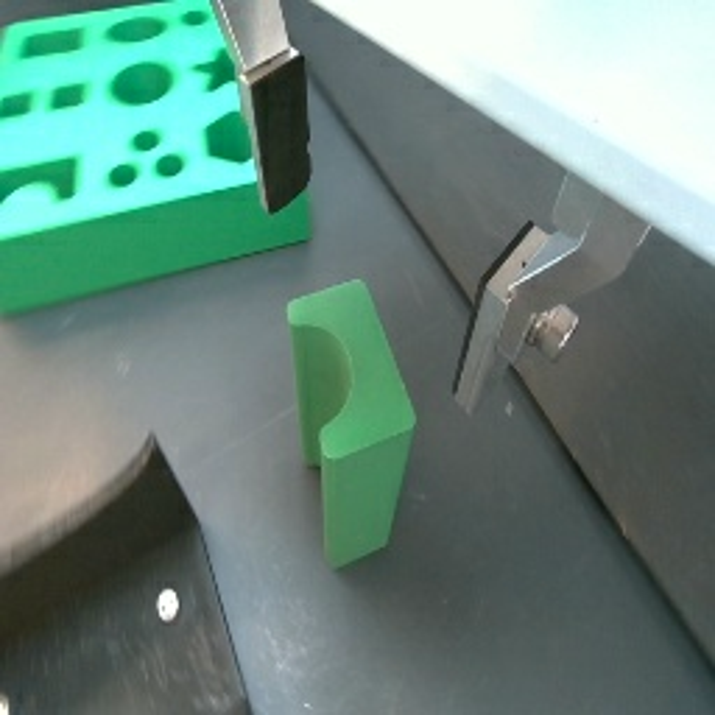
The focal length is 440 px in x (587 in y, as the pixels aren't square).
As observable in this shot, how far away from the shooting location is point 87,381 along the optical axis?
28.5 cm

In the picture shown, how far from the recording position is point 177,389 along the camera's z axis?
0.283 meters

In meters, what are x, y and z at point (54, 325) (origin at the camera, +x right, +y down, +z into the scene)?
(-0.208, -0.017, 0.305)

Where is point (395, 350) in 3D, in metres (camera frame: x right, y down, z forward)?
(0.032, -0.004, 0.301)

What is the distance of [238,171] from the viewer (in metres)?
0.305

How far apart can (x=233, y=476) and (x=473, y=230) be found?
0.682 feet

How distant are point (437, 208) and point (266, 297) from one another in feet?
0.461

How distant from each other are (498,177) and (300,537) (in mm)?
224

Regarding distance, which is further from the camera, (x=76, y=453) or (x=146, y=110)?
(x=146, y=110)

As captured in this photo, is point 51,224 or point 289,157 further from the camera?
point 51,224

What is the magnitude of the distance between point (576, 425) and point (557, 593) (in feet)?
0.242

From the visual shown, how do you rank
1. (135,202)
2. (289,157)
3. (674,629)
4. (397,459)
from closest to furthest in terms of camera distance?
(289,157) → (397,459) → (674,629) → (135,202)

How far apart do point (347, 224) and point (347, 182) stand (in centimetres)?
4.1

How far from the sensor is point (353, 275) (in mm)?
331

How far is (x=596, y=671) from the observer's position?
21.5 cm

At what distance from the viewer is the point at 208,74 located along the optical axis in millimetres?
376

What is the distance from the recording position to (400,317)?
31.5 centimetres

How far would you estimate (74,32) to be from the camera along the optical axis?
39.6 centimetres

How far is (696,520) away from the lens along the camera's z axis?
21.8cm

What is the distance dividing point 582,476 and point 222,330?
0.244m

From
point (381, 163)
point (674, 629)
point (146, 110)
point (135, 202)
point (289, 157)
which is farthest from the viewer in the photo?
point (381, 163)

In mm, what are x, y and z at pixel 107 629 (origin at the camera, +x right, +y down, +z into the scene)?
(-119, 100, 212)

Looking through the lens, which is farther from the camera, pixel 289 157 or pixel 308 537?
pixel 308 537
